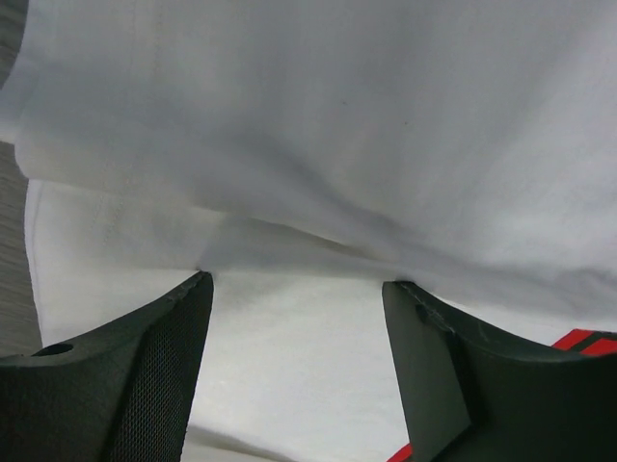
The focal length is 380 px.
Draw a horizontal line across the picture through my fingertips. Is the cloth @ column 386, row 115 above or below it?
above

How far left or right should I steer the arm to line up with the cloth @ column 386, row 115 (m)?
right: 0.03 m

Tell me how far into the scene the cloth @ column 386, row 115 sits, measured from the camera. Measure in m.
0.11 m

